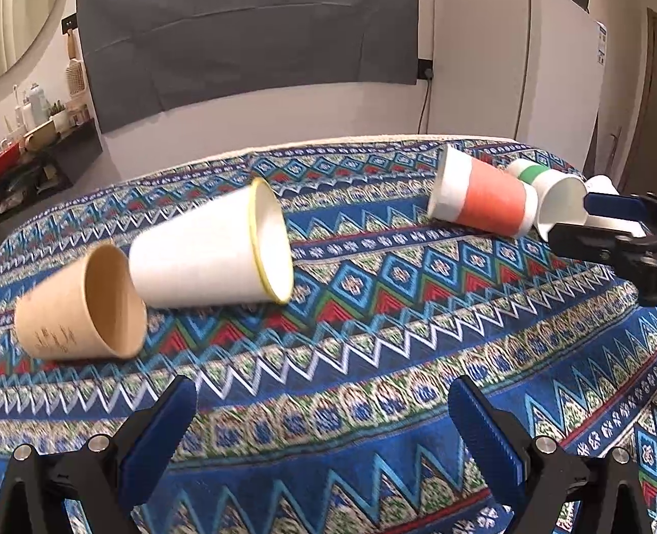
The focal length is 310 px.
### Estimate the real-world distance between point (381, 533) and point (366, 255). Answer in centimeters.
Estimated: 18.8 cm.

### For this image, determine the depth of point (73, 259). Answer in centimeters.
24.9 cm.

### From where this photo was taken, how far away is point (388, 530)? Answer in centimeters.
Approximately 9.7 cm.

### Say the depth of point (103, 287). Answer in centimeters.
16.7 cm.

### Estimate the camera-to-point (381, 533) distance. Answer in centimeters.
Its depth is about 9.6 cm.

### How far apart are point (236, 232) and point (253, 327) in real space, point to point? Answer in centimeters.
Somewhere around 6.4 cm.

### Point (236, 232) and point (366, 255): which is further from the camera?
Point (366, 255), it's more distant.

